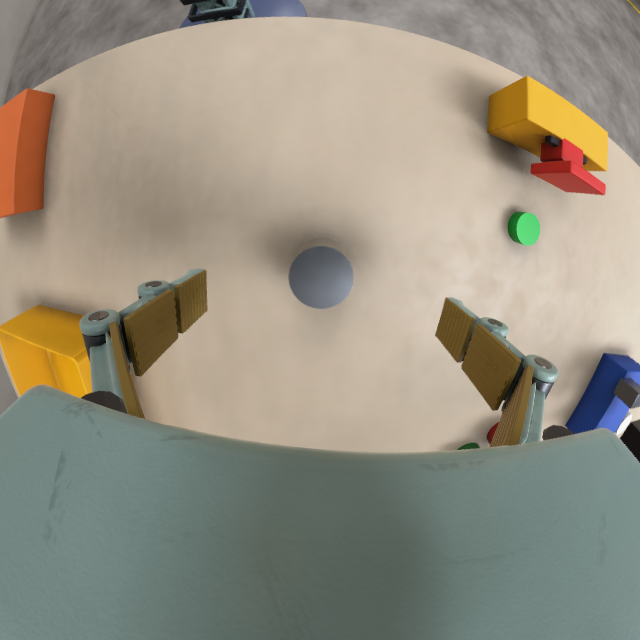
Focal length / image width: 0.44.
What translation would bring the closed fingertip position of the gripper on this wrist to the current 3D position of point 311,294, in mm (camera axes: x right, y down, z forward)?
(-11, -8, 28)

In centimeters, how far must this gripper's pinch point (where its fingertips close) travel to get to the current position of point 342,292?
3.2

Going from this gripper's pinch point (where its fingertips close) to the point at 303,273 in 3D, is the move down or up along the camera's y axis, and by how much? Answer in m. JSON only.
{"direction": "up", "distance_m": 0.024}

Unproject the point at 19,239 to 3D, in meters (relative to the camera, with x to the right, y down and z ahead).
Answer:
(-0.501, -0.134, 0.259)

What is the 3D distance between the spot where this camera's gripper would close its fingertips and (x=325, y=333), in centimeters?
11.7

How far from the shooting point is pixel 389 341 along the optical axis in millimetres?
316

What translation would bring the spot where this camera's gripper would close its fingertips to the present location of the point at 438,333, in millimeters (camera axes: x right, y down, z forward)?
(86, 23, 1)

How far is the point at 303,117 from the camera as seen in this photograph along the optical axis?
0.735 feet

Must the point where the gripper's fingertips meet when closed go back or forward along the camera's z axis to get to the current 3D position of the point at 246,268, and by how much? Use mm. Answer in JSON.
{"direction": "forward", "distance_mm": 86}

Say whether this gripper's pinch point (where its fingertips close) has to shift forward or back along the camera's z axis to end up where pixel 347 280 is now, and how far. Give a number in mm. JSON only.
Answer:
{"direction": "forward", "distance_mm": 23}

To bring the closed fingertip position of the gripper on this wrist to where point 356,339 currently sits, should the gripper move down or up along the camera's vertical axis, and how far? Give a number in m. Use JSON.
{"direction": "down", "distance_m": 0.035}

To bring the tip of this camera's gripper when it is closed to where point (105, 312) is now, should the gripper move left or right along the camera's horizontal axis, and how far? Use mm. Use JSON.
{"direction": "left", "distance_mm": 104}

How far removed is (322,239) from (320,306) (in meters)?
0.069

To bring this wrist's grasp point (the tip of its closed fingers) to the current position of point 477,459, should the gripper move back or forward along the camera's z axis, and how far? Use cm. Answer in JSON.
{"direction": "back", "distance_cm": 16.9}

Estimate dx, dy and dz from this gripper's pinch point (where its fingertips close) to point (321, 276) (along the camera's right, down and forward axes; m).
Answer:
(-0.003, -0.022, 0.022)

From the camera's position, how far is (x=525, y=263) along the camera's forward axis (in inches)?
10.79

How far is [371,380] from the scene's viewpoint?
0.338 metres

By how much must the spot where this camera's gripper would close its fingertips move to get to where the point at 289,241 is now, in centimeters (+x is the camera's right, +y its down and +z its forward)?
(-3.5, -6.7, 7.5)

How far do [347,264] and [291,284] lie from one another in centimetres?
4.8

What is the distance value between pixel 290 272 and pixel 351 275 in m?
0.049
